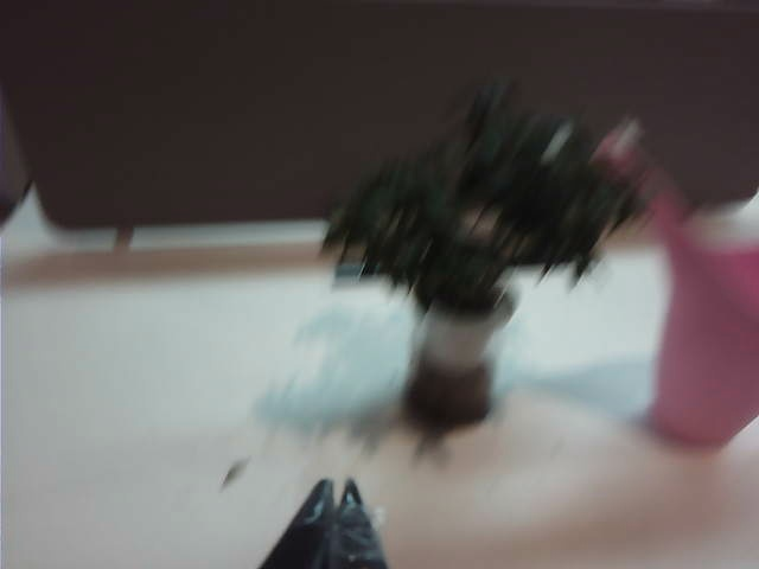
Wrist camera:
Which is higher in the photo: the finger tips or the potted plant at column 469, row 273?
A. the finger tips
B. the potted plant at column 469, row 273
B
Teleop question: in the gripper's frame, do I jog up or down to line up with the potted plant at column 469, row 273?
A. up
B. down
B
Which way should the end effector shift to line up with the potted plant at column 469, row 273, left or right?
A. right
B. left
A
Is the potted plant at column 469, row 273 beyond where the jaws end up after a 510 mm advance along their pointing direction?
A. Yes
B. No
B
